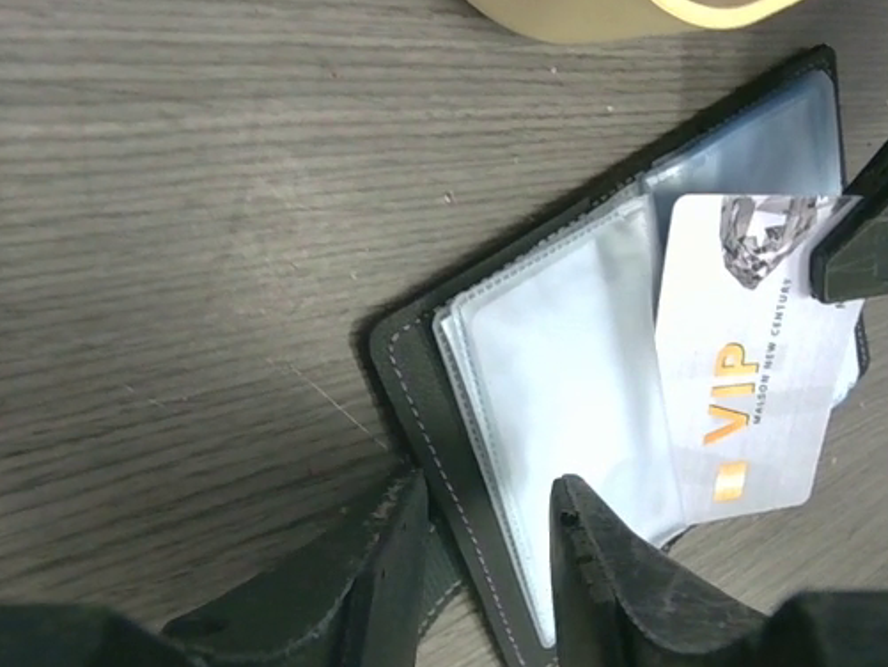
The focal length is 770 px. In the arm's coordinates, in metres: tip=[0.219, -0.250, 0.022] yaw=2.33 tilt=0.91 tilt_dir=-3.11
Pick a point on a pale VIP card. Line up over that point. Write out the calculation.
Pale VIP card: at (748, 337)
Spot straight below the gripper: (467, 480)
Gap right in the picture ≈ 0.076 m
Gap up in the picture ≈ 0.022 m
Picture right, in the arm's axes = (cos(yaw), sin(yaw)) = (cos(2.33), sin(2.33)) = (-0.688, 0.725)
Picture up, in the arm's axes = (-sin(yaw), cos(yaw)) = (-0.725, -0.688)
Move = gap right × picture right + gap up × picture up = 0.076 × (-0.688, 0.725) + 0.022 × (-0.725, -0.688) = (-0.068, 0.040) m
New position = tip + move = (0.219, -0.250) + (-0.068, 0.040) = (0.151, -0.210) m
Distance to move = √((-0.068)² + 0.040²) = 0.079 m
Lined up already (within 0.02 m)? 0.079 ≥ 0.02, so no
